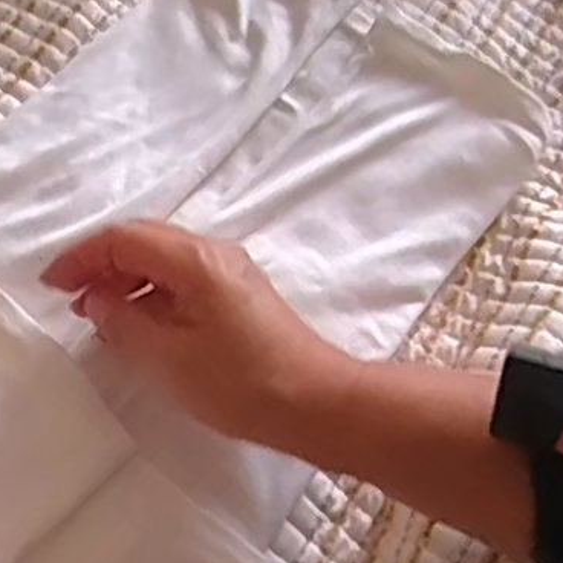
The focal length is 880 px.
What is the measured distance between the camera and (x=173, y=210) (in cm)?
45.0

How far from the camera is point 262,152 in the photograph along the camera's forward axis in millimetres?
480

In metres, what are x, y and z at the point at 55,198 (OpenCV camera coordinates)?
(-0.117, -0.044, 0.450)

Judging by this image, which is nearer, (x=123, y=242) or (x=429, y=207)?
(x=123, y=242)

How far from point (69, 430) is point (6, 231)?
112 mm

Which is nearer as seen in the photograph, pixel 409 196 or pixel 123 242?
pixel 123 242

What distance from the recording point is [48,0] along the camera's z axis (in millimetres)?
539

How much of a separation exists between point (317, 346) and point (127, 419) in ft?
0.320

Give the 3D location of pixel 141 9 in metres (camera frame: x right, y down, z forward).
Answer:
(-0.088, -0.171, 0.533)

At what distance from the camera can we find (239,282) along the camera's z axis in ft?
1.148

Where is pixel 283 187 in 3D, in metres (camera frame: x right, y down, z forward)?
(0.001, -0.051, 0.466)

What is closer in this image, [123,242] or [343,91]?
[123,242]

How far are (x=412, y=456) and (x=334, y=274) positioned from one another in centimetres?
13.2

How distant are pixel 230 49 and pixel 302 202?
11.5 centimetres

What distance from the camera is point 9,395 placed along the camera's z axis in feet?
1.276

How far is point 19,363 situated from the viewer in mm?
395

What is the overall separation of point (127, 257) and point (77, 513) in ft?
0.353

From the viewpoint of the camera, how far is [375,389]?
0.344 metres

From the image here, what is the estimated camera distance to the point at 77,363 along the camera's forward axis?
397 millimetres

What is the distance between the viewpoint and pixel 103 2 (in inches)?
21.37
